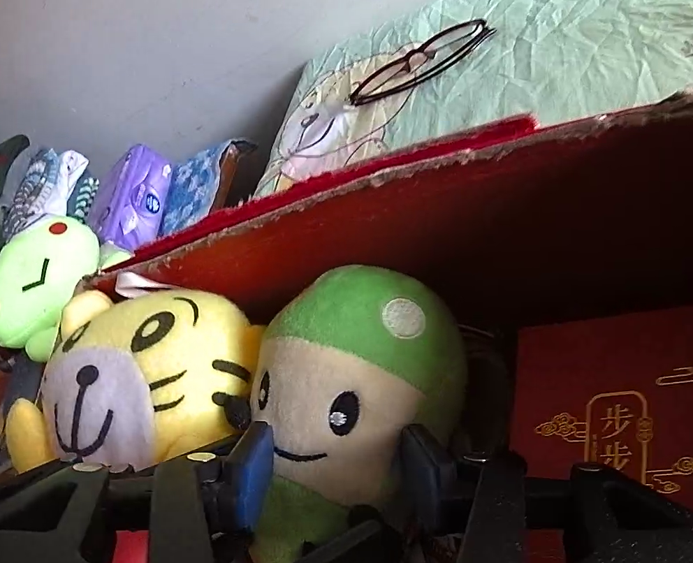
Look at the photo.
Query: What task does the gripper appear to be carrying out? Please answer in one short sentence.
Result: The gripper appears to be grasping or placing a plush toy with a green cap.
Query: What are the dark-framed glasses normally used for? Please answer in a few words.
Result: Helping a person see clearly
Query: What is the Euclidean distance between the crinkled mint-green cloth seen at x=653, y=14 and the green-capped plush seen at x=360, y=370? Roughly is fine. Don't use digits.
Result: three hundred thirty-seven millimetres
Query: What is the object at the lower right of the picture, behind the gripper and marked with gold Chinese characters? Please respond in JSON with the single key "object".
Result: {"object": "red box"}
